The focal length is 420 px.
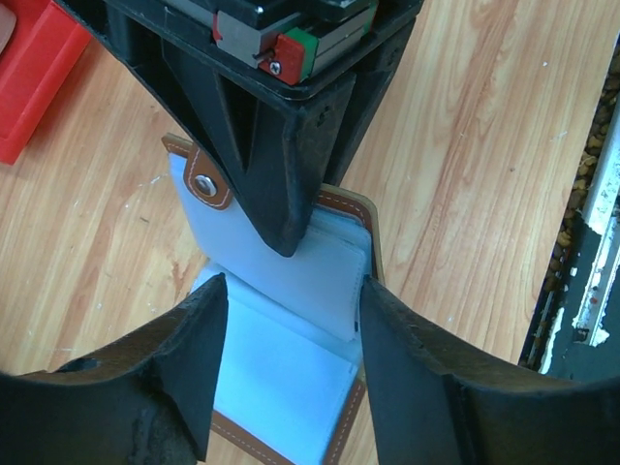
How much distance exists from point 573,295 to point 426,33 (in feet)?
0.569

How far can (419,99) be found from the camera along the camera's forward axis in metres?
0.254

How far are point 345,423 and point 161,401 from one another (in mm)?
131

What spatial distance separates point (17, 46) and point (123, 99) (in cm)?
10.6

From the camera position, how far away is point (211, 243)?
18.6 centimetres

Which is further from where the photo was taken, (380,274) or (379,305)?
(380,274)

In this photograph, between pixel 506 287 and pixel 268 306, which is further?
pixel 506 287

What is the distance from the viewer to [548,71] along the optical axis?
24.2 centimetres

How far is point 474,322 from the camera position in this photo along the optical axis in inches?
9.09

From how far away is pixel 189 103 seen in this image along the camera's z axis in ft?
0.411

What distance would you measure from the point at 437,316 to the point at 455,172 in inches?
3.25

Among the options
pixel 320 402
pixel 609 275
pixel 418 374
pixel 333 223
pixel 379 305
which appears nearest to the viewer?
pixel 418 374

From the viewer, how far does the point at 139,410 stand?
0.060 m

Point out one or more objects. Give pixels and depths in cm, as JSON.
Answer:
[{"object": "card holder", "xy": [306, 368], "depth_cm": 17.9}]

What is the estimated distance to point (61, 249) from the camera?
0.285 metres

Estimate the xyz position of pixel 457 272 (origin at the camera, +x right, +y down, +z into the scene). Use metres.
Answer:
(0.082, 0.023, 0.236)

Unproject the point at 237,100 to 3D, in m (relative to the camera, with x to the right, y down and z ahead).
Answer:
(-0.019, -0.034, 0.107)

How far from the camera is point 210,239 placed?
0.185 metres
